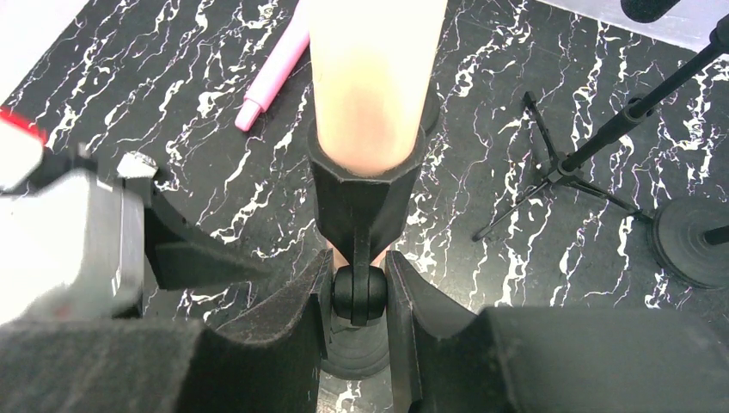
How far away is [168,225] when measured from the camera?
8.56 inches

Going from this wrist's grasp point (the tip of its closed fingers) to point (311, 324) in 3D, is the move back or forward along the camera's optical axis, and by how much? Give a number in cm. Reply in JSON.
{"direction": "back", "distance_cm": 5.9}

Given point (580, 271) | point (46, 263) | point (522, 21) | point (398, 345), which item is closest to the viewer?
point (398, 345)

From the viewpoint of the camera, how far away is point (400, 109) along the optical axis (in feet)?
0.334

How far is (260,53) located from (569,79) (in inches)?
16.88

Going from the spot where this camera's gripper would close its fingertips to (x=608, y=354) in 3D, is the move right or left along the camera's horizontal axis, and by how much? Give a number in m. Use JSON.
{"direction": "right", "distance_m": 0.023}

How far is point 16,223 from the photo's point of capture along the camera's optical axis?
0.381ft

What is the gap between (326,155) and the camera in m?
0.118

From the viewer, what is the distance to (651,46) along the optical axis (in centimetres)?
51.9

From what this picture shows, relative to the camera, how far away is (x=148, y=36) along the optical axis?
0.535m

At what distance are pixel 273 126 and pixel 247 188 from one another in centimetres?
9.0

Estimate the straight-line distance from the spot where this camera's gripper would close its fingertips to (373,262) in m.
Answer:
0.006

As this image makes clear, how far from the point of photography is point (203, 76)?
1.685 ft

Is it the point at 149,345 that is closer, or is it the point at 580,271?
the point at 149,345

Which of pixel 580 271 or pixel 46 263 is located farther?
pixel 580 271

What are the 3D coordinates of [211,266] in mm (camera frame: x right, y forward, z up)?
(-107, 258, -39)

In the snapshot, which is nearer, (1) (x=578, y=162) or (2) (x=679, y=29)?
(1) (x=578, y=162)

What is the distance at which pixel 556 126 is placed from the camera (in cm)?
48.4

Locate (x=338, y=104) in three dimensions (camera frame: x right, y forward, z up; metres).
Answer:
(-0.007, 0.100, 0.028)

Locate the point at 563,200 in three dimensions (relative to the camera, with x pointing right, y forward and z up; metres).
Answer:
(0.242, 0.453, 0.011)

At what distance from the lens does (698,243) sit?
1.368 ft

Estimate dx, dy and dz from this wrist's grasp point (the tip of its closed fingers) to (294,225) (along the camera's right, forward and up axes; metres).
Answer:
(-0.083, 0.299, 0.000)

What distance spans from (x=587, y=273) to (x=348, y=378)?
0.296 metres

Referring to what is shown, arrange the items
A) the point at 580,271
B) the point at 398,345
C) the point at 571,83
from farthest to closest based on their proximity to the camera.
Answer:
the point at 571,83 > the point at 580,271 > the point at 398,345

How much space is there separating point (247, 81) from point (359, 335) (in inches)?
14.40

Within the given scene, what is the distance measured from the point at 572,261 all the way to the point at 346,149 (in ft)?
1.352

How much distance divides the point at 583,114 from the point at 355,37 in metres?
0.505
